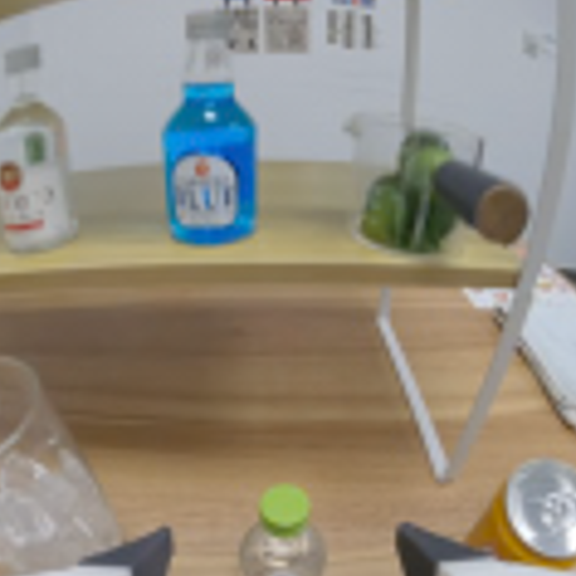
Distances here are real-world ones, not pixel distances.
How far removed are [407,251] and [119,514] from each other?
0.22 metres

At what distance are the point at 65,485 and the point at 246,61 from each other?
6.258 feet

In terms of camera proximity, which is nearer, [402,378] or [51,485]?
[51,485]

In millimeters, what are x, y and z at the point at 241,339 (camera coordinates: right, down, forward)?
(-43, 47, 391)

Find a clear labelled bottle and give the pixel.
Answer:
(26, 178)

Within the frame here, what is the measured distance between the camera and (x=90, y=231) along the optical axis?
0.20 meters

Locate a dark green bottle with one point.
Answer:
[480, 202]

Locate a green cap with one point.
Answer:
(285, 505)

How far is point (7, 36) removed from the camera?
51.12 inches

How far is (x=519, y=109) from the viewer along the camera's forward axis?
72.23 inches

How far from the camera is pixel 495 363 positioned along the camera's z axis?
0.20m

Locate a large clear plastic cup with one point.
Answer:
(2,461)

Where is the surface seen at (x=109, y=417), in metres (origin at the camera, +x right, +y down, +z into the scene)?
(-0.136, 0.097, 0.295)

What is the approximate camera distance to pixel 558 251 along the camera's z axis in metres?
2.23

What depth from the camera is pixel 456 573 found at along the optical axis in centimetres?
7.8

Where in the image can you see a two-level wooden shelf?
[95,256]

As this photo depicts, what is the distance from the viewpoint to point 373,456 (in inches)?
10.77

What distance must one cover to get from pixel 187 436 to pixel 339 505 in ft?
0.39

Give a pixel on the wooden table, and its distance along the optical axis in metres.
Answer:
(217, 378), 0.343 metres

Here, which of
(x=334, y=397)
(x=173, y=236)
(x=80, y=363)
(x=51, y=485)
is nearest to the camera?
(x=51, y=485)

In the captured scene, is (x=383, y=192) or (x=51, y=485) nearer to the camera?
(x=51, y=485)

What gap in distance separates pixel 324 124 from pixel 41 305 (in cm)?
167.6

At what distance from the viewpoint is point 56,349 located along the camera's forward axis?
367mm
